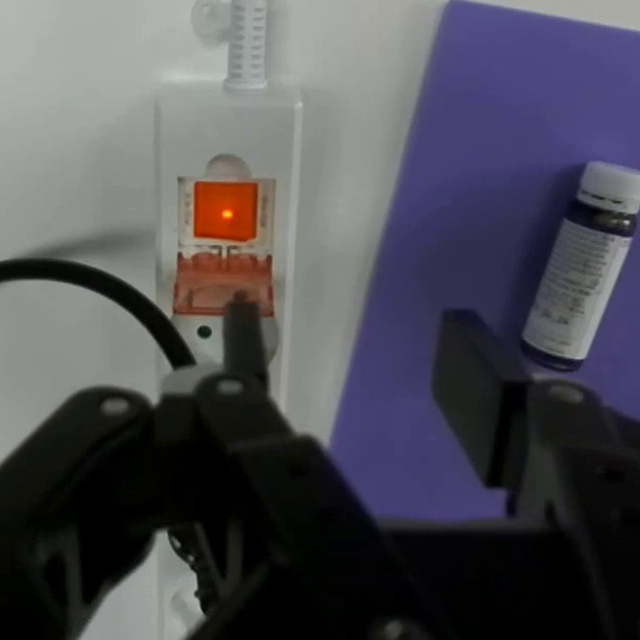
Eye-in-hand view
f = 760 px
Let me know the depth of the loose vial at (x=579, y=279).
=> From the lens, the loose vial at (x=579, y=279) is about 11.2in away.
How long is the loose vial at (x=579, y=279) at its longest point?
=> At its longest, the loose vial at (x=579, y=279) measures roughly 3.1in.
